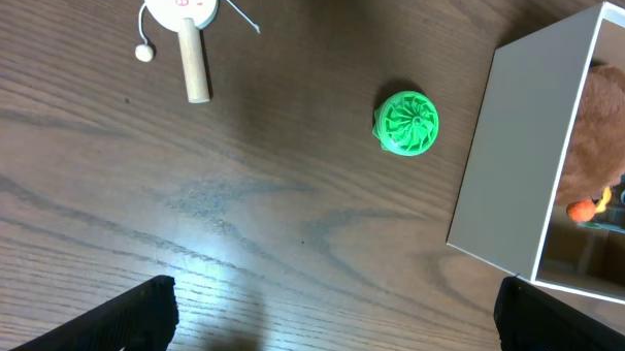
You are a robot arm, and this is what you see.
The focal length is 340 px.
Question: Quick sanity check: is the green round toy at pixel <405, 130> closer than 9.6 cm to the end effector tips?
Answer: No

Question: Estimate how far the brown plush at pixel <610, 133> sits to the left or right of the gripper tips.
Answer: 20.1 cm right

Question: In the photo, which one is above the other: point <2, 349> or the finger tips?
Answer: The finger tips

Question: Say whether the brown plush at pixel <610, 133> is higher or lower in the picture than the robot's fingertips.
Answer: Higher

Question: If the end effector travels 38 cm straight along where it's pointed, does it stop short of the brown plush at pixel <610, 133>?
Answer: No

